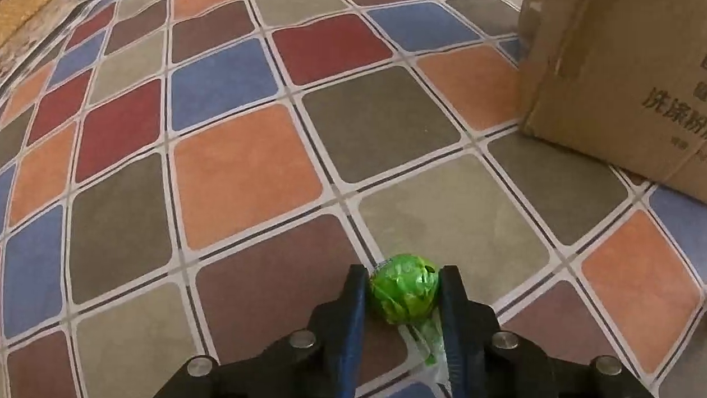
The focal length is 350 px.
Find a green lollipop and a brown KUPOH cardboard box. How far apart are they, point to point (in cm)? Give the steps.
Green lollipop: at (405, 281), depth ≈ 10.8 cm
Brown KUPOH cardboard box: at (676, 60), depth ≈ 11.0 cm
Offset across the image ≈ 14.9 cm
Depth offset = 11.0 - 10.8 = 0.2 cm
Straight-line distance = √(offset across the image² + depth offset²) = √(14.9² + 0.2²) = 14.9 cm
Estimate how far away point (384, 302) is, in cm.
10.8
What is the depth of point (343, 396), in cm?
6.7
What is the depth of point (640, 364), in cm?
11.4
